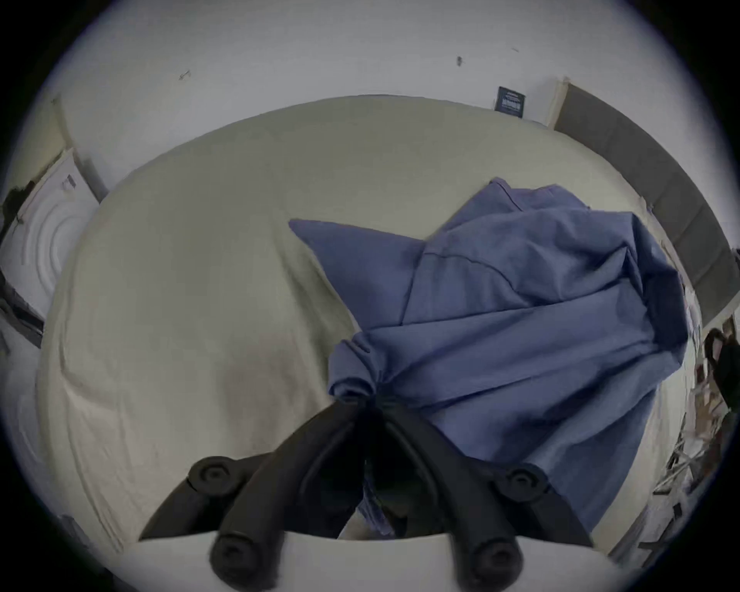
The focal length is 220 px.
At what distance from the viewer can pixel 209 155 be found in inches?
11.43

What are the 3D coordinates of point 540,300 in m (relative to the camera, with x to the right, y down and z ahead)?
(0.138, 0.002, 0.143)

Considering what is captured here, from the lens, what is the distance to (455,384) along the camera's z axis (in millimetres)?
131

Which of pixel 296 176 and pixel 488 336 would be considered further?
pixel 296 176

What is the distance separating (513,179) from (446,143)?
0.116m

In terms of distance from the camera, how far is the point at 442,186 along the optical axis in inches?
7.73

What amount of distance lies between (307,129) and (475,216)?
13.04 inches

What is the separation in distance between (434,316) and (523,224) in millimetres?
122

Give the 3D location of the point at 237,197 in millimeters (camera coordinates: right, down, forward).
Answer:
(-142, -106, 191)

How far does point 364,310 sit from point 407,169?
0.169m

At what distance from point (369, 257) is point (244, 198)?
0.504 ft

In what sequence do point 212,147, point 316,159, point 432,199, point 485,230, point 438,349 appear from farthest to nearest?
point 212,147
point 316,159
point 432,199
point 485,230
point 438,349

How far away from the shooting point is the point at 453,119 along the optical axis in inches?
14.15

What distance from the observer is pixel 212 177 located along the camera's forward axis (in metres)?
0.228

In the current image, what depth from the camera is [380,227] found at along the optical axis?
0.529 feet

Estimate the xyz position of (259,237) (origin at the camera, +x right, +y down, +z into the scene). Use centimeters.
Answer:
(-9.0, -4.9, 15.9)

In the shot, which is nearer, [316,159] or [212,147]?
[316,159]

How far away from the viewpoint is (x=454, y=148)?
10.04 inches

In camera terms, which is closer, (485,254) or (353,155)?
(485,254)

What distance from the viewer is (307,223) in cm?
16.5

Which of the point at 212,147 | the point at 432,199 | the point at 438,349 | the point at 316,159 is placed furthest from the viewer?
the point at 212,147

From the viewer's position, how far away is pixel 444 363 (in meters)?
0.133

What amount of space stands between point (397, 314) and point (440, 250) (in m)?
0.059
